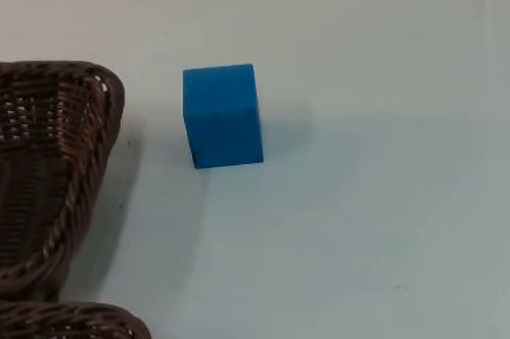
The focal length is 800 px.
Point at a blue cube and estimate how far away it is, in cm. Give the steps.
Location: (224, 113)
Endpoints: (216, 67), (226, 166)
Span in pixels = sqrt((226 - 216)^2 + (166 - 67)^2) = 100 px
Real span: about 6.8 cm
Depth = focal length * real span / span in pixels = 800 * 6.8 / 100 = 54.4 cm
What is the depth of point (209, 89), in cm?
54.9
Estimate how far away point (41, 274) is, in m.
0.43
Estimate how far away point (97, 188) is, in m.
0.48
